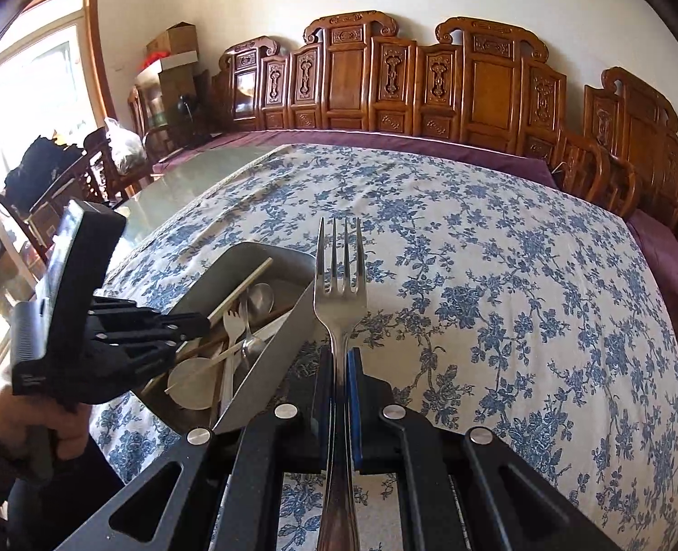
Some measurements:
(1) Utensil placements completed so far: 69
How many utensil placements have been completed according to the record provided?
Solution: 69 utensil placements
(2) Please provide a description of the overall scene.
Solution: A black gripper holds a metal fork upright above a table covered with a blue and white patterned cloth, and a grey container of assorted utensils rests on the table. A hand holding another black device is visible at the left. Carved wooden furniture stands along the wall in the background, with a bright window at the left.
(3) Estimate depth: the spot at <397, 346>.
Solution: 25.6 cm.
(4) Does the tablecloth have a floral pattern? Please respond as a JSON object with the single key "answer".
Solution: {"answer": "yes"}
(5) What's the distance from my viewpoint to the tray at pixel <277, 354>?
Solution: 22.1 cm.
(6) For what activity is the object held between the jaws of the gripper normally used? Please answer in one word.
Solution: Eating
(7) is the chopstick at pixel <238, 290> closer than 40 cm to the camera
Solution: Yes.
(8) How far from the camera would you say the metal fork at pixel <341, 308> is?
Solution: 13.9 cm.
